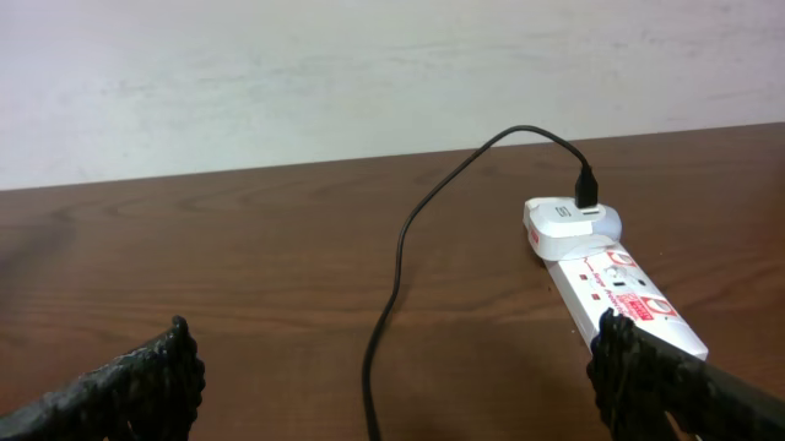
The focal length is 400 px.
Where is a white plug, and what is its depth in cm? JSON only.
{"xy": [573, 232], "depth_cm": 31.7}
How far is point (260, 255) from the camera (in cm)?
42.8
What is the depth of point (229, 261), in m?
0.423
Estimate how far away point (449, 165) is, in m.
0.559
